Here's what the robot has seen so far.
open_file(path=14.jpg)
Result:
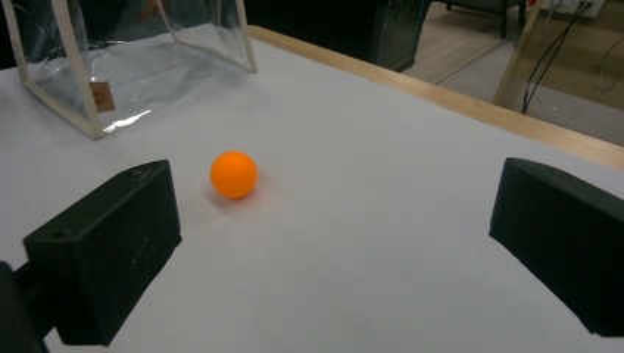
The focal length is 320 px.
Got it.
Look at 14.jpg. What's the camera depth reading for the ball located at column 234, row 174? 0.261 m
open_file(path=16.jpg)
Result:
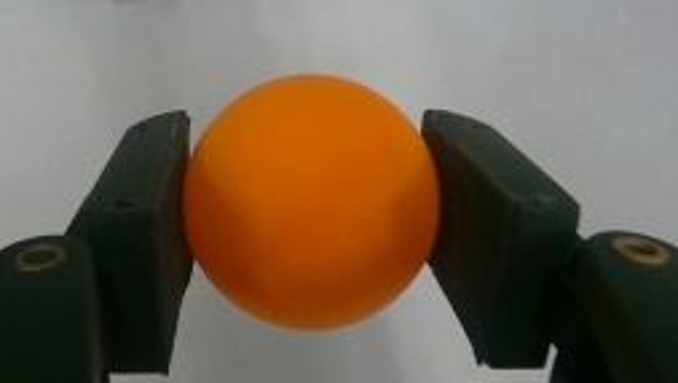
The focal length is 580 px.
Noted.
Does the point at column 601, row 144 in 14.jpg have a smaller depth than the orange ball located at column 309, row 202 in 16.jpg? No
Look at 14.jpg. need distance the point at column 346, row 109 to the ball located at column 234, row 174 0.199 m
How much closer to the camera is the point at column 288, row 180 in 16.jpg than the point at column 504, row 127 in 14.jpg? 0.325 m
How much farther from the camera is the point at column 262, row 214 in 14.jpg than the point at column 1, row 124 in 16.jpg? 0.066 m
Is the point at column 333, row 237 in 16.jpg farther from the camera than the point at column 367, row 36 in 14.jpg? No
